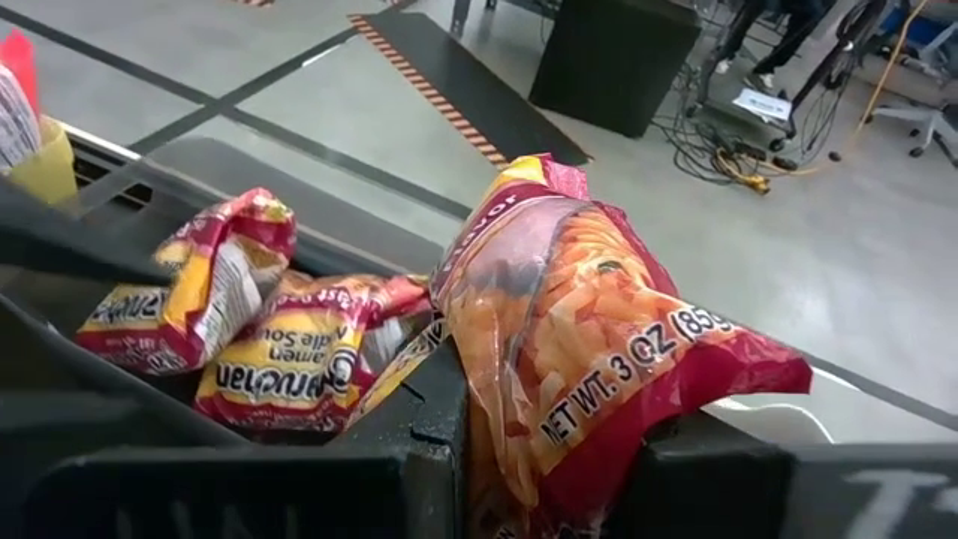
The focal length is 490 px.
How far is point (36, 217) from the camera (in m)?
0.151
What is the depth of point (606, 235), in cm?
8.8
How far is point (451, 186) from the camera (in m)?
1.839
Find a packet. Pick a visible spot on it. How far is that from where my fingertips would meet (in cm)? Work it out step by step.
Where the fingertips would meet: pixel (524, 350), depth ≈ 10.9 cm
Packet: pixel (157, 330), depth ≈ 22.3 cm
Forward = object depth − fingertip depth = 22.3 − 10.9 = 11.4 cm
Right of the fingertips ≈ -15.7 cm
Down from the fingertips ≈ 1.1 cm
Straight-line distance = √(forward² + right² + down²) = √(11.4² + (-15.7)² + 1.1²) = 19.4 cm
